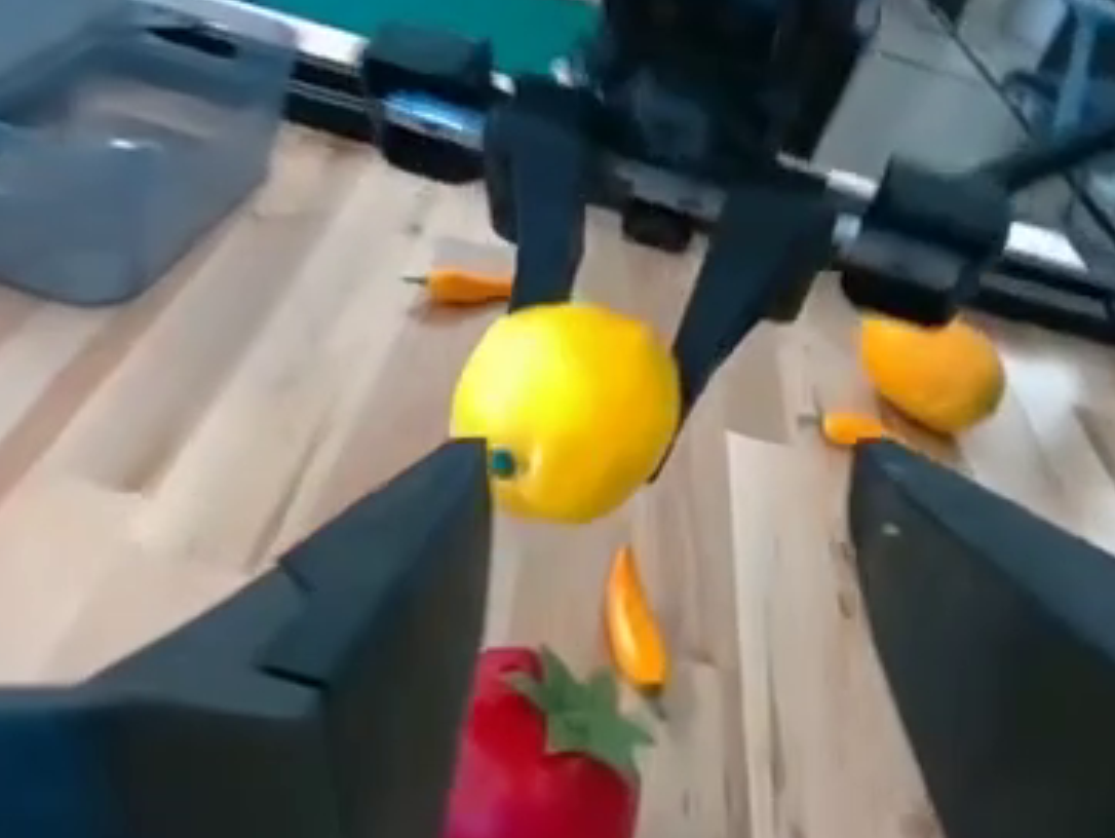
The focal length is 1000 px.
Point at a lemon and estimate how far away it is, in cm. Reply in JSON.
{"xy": [568, 389], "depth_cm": 20.9}
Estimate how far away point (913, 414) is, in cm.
52.2
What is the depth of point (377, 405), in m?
0.433
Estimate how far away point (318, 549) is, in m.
0.077
